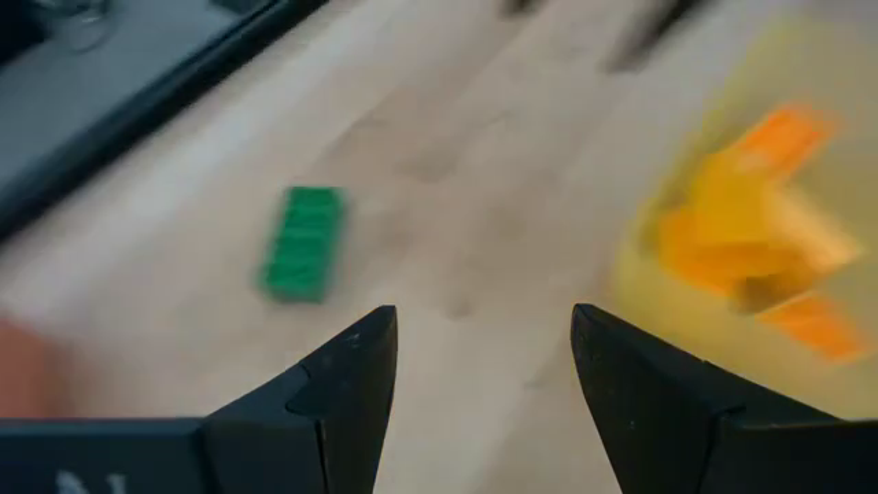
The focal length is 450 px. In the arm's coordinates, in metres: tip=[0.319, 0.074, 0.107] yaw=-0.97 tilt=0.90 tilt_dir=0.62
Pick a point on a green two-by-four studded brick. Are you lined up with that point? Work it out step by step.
Green two-by-four studded brick: pixel (299, 261)
Spot straight below the gripper: (469, 418)
Offset right in the picture ≈ -0.087 m
Offset up in the picture ≈ 0.075 m
Picture right, in the arm's axes = (cos(yaw), sin(yaw)) = (cos(-0.97), sin(-0.97)) = (0.565, -0.825)
Picture up, in the arm's axes = (-sin(yaw), cos(yaw)) = (0.825, 0.565)
Move = offset right × picture right + offset up × picture up = -0.087 × (0.565, -0.825) + 0.075 × (0.825, 0.565) = (0.013, 0.114) m
Goal = tip + move = (0.319, 0.074) + (0.013, 0.114) = (0.332, 0.188) m
Distance to move = √(0.013² + 0.114²) = 0.115 m
Lined up (within 0.02 m)? 0.115 ≥ 0.02, so no
